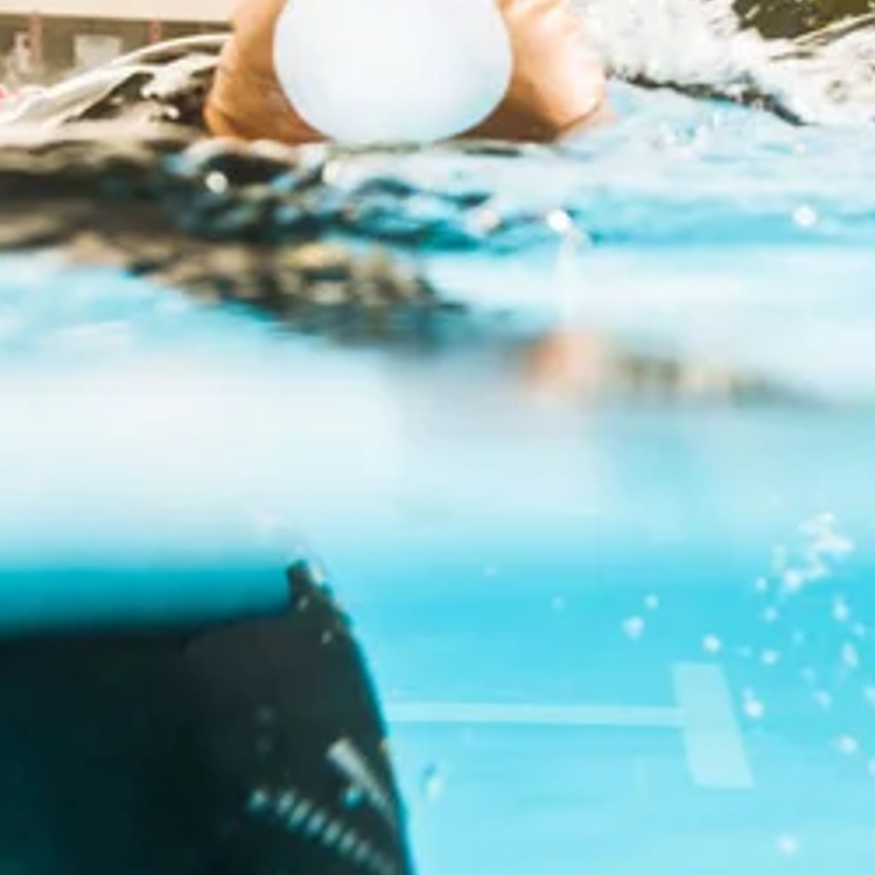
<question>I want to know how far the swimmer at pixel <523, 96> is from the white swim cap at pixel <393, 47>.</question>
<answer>0.3ft</answer>
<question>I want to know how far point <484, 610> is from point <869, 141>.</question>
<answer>1.6ft</answer>
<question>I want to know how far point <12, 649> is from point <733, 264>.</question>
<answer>1.9ft</answer>
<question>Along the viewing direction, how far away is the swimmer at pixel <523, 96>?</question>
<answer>5.2ft</answer>
